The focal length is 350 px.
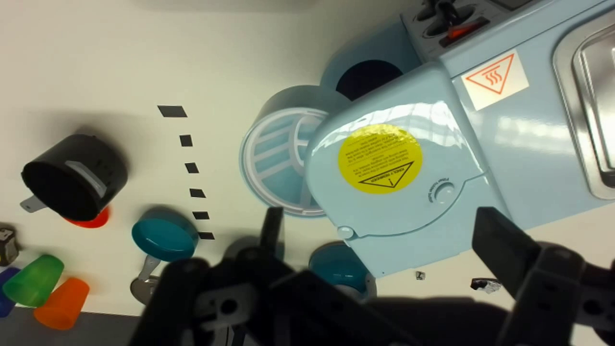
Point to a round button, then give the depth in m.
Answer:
[446,191], 0.281 m

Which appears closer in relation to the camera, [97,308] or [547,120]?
[547,120]

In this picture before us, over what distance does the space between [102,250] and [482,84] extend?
29.09 inches

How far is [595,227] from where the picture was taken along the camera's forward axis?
21.60 inches

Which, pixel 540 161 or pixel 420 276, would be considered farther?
pixel 420 276

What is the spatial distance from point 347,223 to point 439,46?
0.162 m

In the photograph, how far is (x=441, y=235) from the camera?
0.310 m

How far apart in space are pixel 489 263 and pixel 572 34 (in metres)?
0.165

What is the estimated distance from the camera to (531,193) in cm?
28.3

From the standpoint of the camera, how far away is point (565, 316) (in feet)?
0.268

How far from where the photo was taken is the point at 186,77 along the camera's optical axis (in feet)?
1.544

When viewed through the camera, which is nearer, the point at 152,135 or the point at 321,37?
the point at 321,37

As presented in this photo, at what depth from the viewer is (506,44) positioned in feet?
0.738

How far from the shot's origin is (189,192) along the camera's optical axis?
1.928ft

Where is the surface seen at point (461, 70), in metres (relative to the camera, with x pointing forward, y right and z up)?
(0.237, 0.102, 0.069)

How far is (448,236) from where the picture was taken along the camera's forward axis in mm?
311

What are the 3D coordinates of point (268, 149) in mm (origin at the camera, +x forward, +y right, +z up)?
(323, -37, 22)

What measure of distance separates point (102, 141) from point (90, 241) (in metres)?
0.262

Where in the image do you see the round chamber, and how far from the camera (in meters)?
(272,158), 0.331 meters
